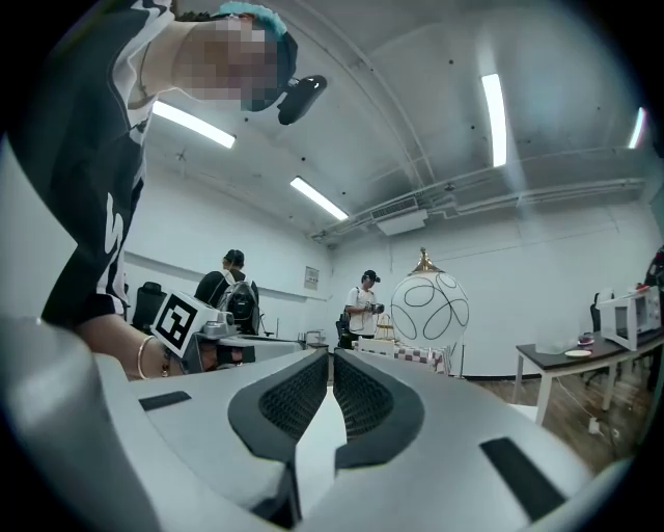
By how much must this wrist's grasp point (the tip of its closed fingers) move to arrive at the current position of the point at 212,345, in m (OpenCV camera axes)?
(-0.157, 0.050, 0.067)

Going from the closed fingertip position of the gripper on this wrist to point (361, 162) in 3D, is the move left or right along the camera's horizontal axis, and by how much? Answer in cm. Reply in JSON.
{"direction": "right", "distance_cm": 51.4}

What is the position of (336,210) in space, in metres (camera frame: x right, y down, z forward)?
(0.084, -1.056, 2.655)

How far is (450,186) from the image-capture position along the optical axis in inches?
71.17

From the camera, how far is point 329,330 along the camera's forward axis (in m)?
4.125

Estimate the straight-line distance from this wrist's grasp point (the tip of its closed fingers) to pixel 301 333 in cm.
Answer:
394.8

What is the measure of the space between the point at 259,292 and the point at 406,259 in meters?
3.173

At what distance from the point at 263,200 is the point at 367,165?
6.917ft

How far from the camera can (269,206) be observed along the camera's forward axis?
3.023 metres

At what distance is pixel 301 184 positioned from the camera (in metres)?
2.103

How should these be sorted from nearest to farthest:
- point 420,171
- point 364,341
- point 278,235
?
point 364,341, point 420,171, point 278,235

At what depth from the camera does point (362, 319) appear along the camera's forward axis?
7.131 feet

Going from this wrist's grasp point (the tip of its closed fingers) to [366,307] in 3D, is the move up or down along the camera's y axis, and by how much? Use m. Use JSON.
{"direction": "down", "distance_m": 0.459}

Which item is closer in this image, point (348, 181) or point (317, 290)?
point (348, 181)

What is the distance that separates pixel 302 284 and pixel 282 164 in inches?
104.12

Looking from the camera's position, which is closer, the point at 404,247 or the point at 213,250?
the point at 213,250

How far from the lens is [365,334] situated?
7.134ft

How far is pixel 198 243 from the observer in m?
2.241

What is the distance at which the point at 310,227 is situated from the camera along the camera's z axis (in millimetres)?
3796

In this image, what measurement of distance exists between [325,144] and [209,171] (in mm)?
2107

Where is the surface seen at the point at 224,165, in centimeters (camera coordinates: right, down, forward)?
(-194.8, -190.5, 221.3)

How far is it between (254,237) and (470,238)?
4.268 m

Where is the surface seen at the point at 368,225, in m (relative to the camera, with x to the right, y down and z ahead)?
(0.977, -1.178, 4.007)

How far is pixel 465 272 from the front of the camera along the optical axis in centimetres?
234.3

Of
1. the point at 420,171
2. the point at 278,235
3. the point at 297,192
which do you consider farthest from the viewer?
the point at 278,235

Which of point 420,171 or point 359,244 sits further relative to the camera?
point 359,244

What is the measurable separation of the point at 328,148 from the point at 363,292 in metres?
2.327
